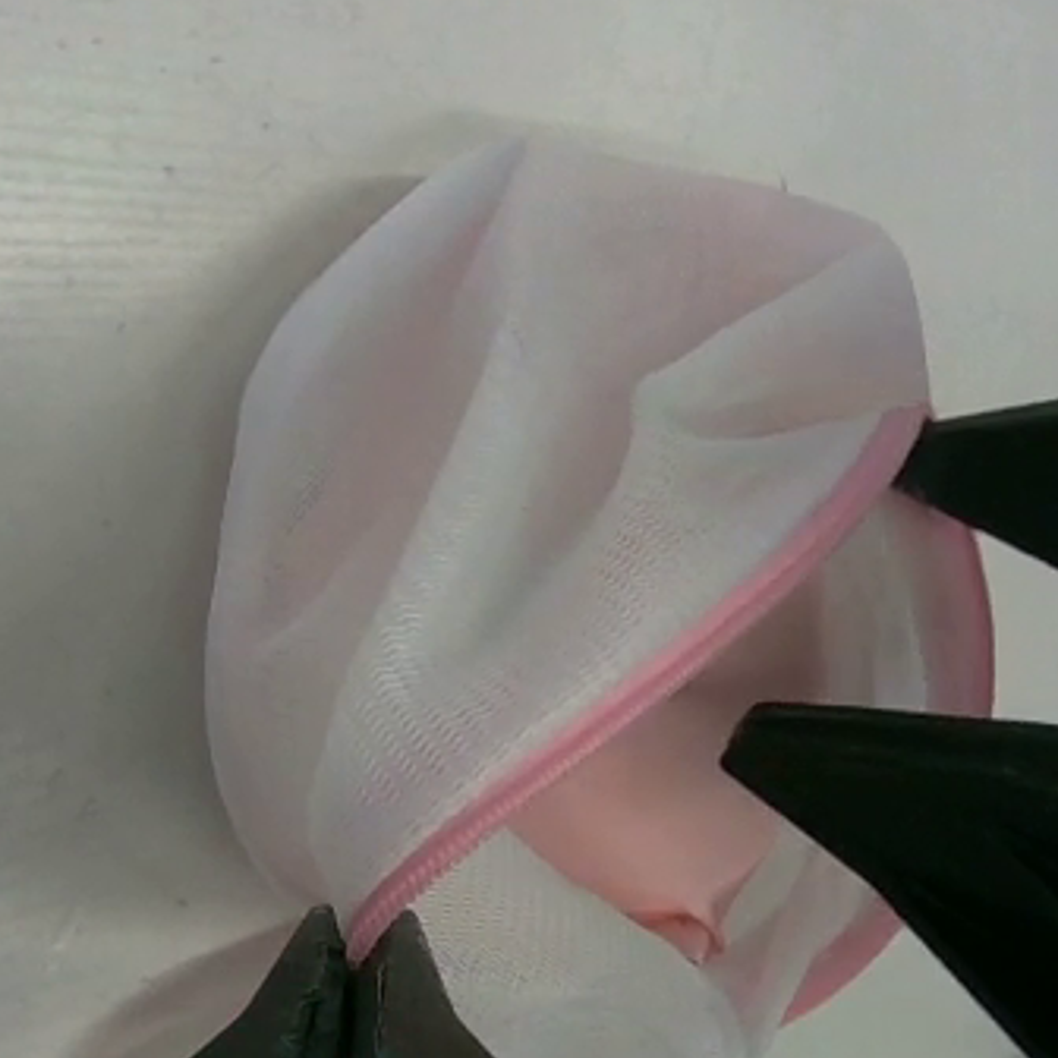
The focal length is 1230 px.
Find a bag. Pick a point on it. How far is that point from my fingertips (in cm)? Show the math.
Where the fingertips would meet: at (380, 918), depth: about 14.8 cm
Bag: at (577, 436), depth: about 16.9 cm
Forward = object depth - fingertip depth = 16.9 - 14.8 = 2.1 cm
Right of the fingertips: about 2.6 cm
Down from the fingertips: about -6.3 cm
Straight-line distance = sqrt(forward^2 + right^2 + down^2) = sqrt(2.1^2 + 2.6^2 + (-6.3)^2) = 7.1 cm
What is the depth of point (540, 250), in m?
0.19
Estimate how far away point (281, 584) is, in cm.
19.1
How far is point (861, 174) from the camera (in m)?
0.33
